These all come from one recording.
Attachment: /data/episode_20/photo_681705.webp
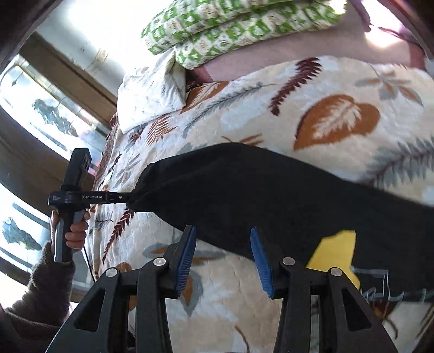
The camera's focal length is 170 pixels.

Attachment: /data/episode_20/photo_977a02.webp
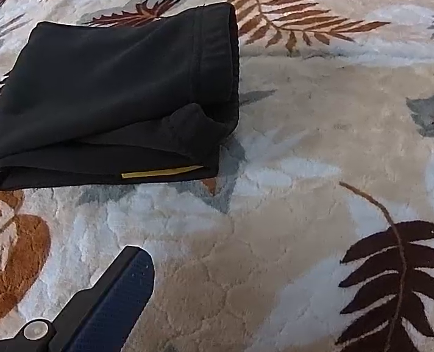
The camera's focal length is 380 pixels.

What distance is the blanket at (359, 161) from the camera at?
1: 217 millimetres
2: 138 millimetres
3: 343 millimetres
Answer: 1
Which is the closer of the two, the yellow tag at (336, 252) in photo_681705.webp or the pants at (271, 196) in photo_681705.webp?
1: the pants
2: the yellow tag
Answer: 2
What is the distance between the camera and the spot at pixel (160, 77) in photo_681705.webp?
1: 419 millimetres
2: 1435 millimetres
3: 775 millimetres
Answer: 1
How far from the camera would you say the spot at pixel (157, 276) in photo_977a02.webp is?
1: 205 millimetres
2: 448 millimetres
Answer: 1
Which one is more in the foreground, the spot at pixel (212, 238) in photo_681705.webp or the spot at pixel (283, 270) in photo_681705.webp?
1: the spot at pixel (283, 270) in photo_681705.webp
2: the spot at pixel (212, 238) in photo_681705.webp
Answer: 1
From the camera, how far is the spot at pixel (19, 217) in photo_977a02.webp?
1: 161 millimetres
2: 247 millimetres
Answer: 2
